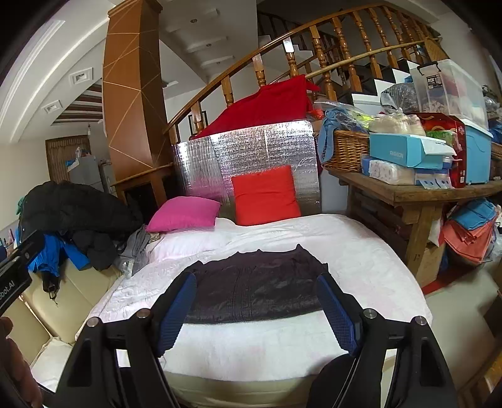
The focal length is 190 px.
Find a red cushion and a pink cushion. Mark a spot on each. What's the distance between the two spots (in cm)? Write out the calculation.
Red cushion: at (265, 197), depth ≈ 121.3 cm
Pink cushion: at (182, 211), depth ≈ 96.9 cm
Offset in the image plane ≈ 46.3 cm
Depth offset = 121.3 − 96.9 = 24.4 cm
Total distance = √(offset in the image plane² + depth offset²) = √(46.3² + 24.4²) = 52.3 cm
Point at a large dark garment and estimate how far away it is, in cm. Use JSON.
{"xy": [259, 285], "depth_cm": 58.0}
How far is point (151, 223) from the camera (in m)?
0.95
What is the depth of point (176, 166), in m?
1.30
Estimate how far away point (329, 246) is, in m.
0.77
